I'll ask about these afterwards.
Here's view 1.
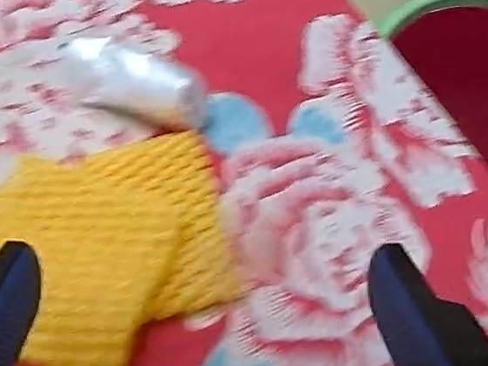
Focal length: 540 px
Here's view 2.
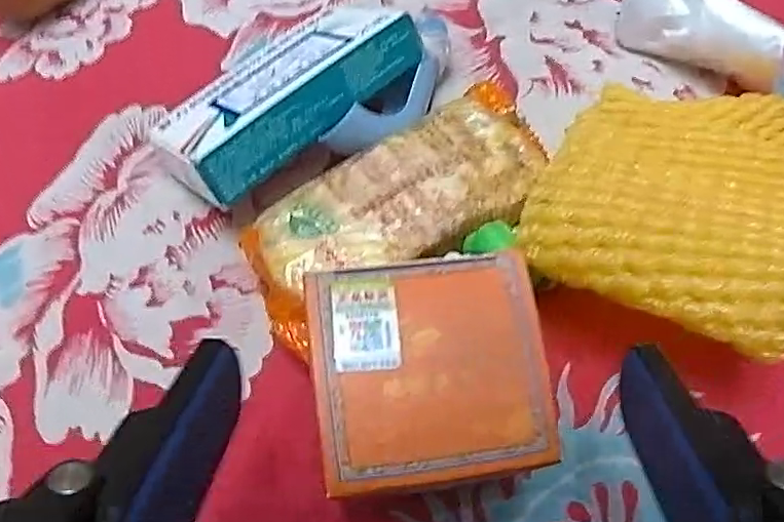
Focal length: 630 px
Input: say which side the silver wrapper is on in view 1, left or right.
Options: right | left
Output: left
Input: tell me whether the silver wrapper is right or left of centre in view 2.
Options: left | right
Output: right
